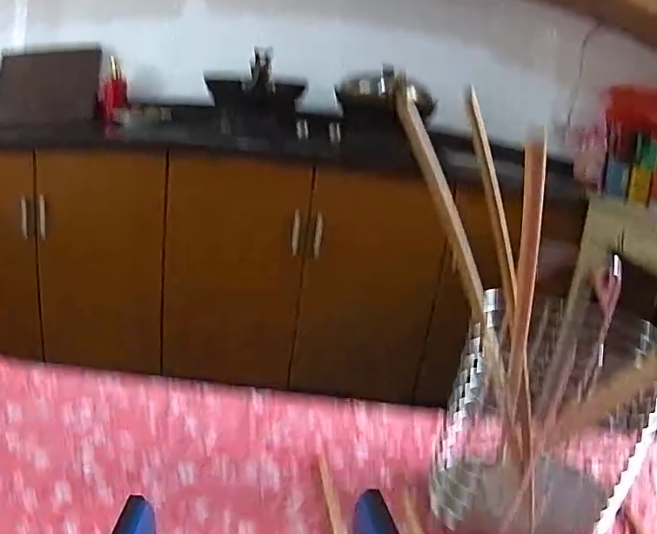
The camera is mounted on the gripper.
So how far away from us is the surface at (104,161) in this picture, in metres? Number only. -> 1.266
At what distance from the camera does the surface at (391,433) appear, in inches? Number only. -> 15.1
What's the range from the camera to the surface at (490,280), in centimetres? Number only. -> 143.0
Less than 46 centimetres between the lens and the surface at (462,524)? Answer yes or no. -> Yes.
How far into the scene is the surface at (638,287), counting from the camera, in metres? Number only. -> 1.441
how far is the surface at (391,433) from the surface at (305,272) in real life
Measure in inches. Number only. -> 40.3
